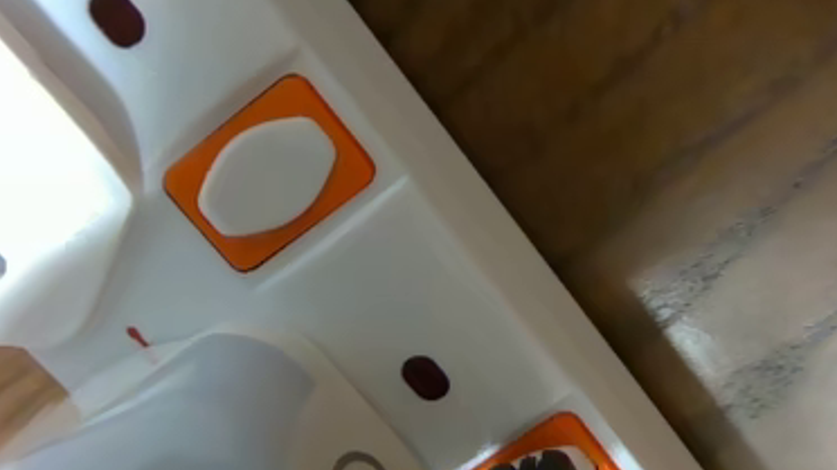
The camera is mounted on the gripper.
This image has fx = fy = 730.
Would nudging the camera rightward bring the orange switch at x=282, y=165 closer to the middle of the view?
no
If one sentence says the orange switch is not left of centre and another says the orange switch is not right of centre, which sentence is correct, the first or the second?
the second
